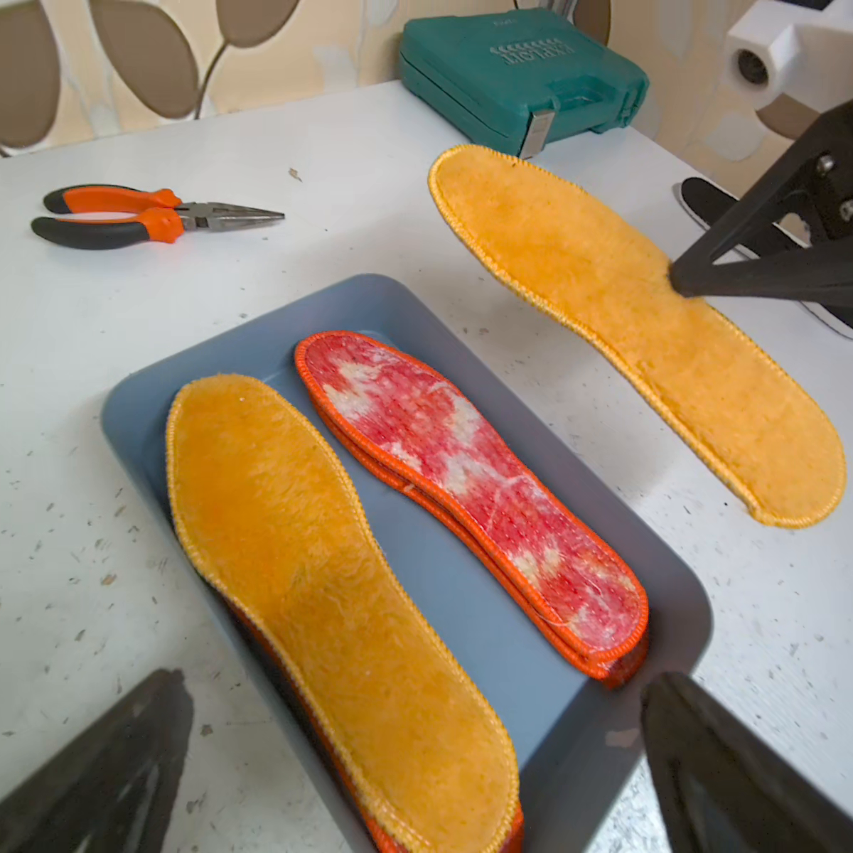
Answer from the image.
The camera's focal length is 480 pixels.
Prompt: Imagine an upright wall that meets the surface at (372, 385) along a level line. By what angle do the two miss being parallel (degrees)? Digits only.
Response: 86

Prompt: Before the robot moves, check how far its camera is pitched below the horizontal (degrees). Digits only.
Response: 54

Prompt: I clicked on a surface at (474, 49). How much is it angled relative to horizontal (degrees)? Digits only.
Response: 2

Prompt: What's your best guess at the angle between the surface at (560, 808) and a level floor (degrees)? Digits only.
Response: 77

